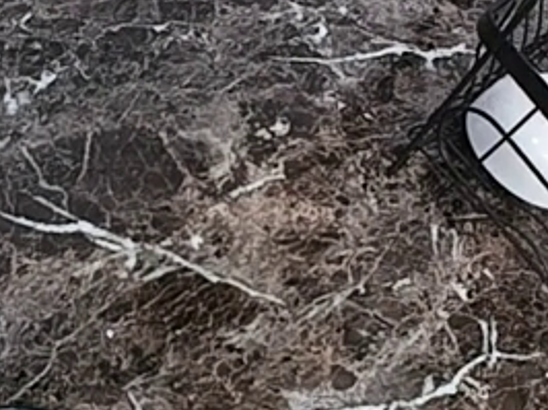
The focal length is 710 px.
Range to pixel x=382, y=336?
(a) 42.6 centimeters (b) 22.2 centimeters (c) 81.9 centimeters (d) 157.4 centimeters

a

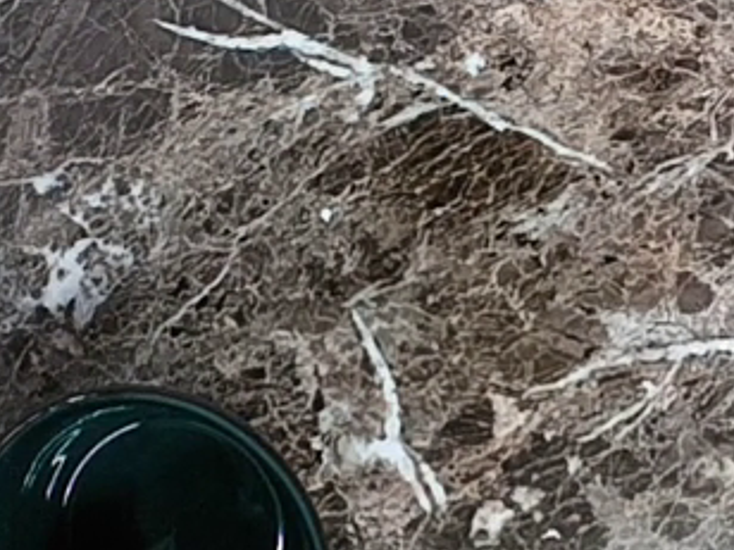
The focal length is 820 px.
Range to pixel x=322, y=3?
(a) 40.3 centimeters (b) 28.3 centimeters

b

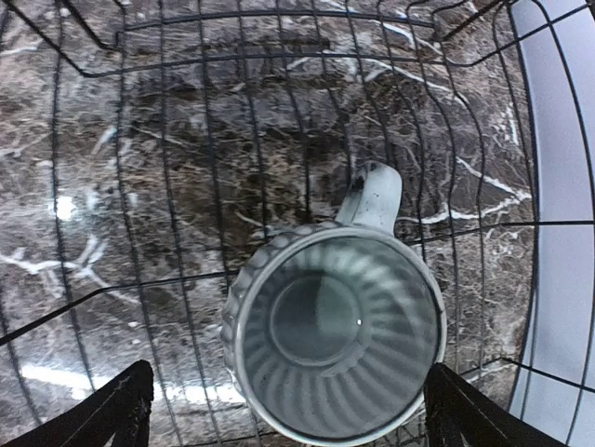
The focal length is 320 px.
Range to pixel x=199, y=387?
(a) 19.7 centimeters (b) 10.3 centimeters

a

